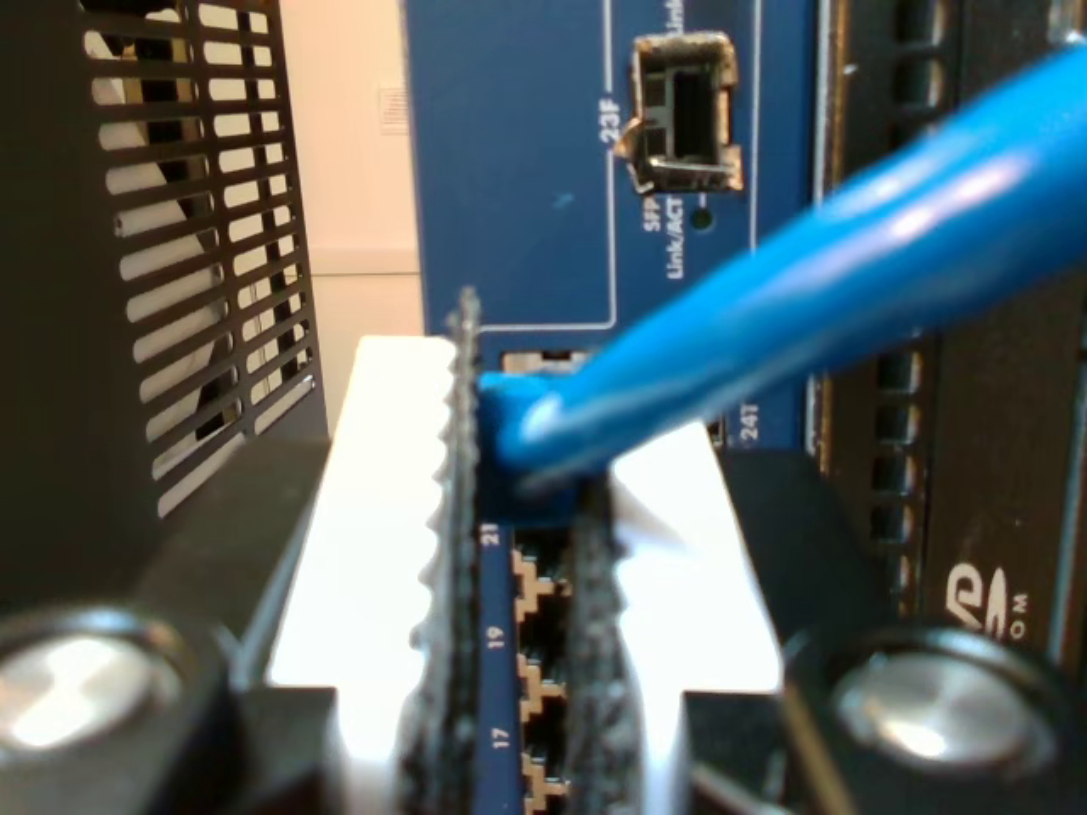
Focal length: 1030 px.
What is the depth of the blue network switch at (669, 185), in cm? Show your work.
Real span: about 4.3 cm
Opposite edges: (416, 185), (811, 185)
Span in the image = 811 - 416 = 395 px
Depth = focal length * real span / span in the image = 1030 * 4.3 / 395 = 11.2 cm
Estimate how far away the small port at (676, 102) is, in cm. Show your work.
Real span: about 1.6 cm
Opposite edges: (674, 37), (681, 191)
Span in the image = sqrt((681 - 674)^2 + (191 - 37)^2) = 154 px
Depth = focal length * real span / span in the image = 1030 * 1.6 / 154 = 10.7 cm
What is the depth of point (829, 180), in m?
0.106
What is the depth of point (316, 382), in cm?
54.4
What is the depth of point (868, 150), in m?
0.103
